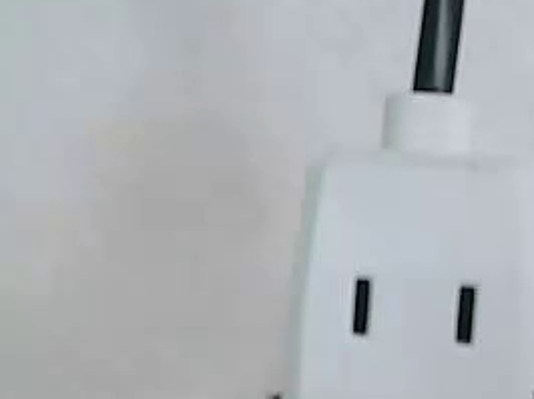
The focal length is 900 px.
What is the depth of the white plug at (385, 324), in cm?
11.2
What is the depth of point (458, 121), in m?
0.119
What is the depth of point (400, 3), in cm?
19.0
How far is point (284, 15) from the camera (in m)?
0.194
